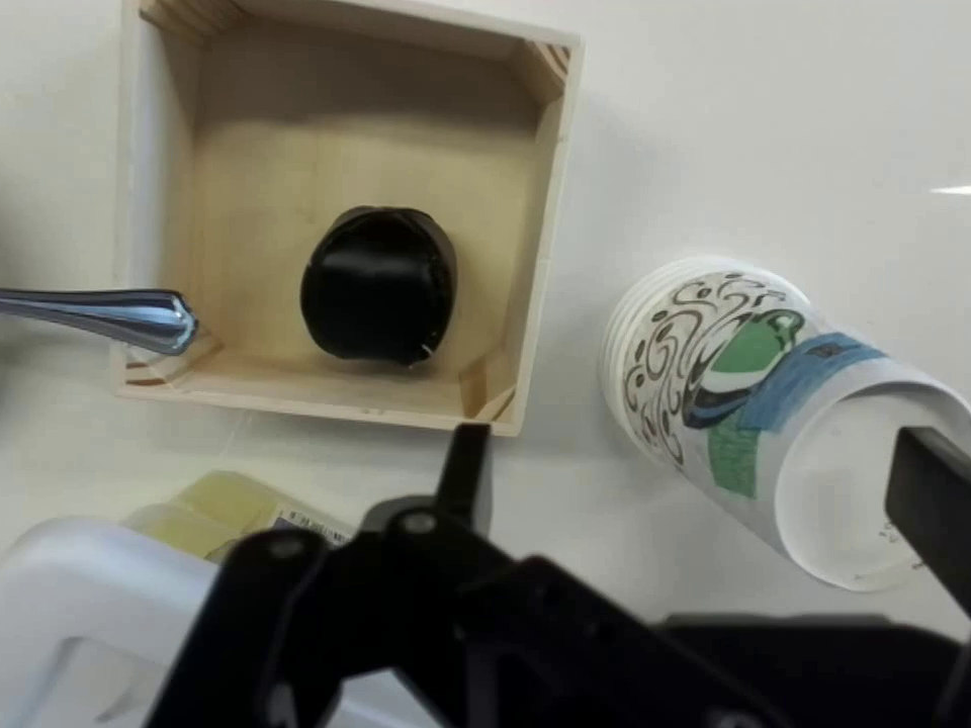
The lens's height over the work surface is 12 in.
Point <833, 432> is 5 in above the work surface.
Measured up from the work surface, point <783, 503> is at 5 in.
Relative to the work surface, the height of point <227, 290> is 0 in.
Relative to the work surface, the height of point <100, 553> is 5 in.
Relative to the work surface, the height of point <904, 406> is 5 in.
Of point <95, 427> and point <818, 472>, point <95, 427> is lower.
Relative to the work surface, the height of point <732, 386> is 4 in.
